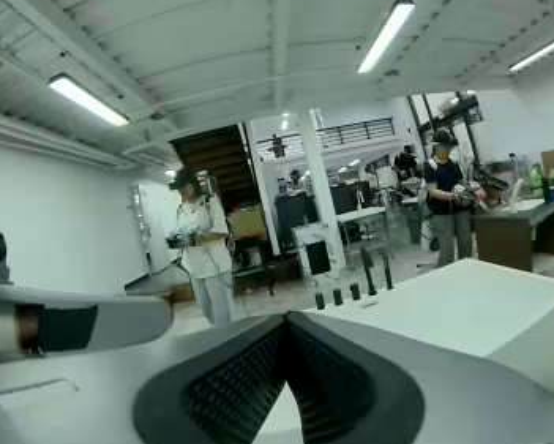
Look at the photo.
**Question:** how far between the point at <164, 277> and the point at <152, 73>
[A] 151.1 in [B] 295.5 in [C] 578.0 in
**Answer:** A

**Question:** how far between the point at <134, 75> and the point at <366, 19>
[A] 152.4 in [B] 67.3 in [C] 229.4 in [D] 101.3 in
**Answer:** D

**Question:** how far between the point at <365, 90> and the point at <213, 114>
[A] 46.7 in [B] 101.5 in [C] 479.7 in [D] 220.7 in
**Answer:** B

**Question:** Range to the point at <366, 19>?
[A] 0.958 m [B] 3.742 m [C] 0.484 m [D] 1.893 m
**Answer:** D

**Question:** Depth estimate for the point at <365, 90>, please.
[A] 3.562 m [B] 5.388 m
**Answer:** A

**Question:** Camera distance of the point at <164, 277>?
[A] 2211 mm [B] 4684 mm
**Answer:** B

